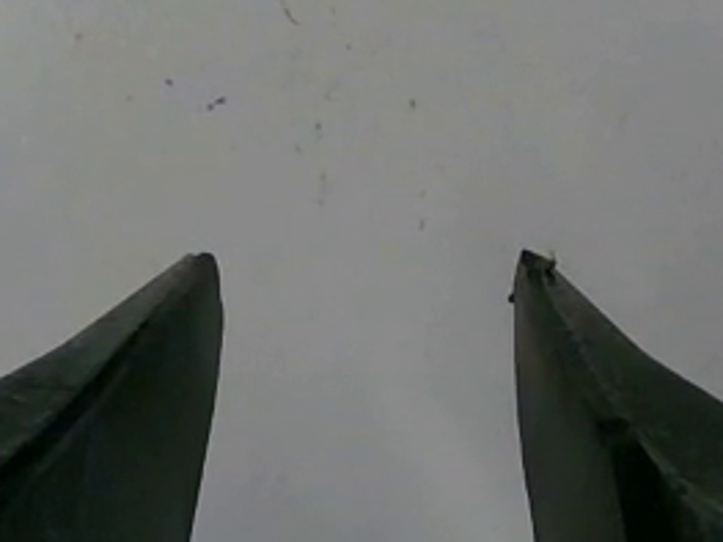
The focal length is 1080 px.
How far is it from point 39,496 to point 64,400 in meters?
0.016

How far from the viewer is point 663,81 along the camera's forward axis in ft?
1.174

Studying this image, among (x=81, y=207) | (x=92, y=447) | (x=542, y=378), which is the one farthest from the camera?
(x=81, y=207)

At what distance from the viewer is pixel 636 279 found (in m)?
0.369

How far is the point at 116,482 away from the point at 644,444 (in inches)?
1.87

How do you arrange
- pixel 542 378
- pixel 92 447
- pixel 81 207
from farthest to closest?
pixel 81 207, pixel 542 378, pixel 92 447

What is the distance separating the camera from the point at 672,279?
14.58 inches

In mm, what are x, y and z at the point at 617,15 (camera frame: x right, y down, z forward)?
(86, -86, 352)

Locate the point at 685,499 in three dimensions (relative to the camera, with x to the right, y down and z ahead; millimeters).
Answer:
(21, 15, 71)

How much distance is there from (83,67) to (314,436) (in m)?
0.141

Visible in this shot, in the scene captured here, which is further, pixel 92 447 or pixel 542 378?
pixel 542 378

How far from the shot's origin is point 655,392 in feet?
0.319

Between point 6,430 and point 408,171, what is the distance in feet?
0.891

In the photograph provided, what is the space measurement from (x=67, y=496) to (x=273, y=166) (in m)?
0.267

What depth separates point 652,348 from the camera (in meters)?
0.374

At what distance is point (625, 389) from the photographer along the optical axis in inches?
3.85

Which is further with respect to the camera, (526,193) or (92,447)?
(526,193)

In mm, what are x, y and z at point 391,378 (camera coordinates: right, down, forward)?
(10, 35, 366)

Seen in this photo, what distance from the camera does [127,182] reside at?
345 mm

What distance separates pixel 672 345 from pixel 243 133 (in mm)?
163

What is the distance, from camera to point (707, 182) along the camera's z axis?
1.200 feet

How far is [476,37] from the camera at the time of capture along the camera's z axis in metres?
0.349
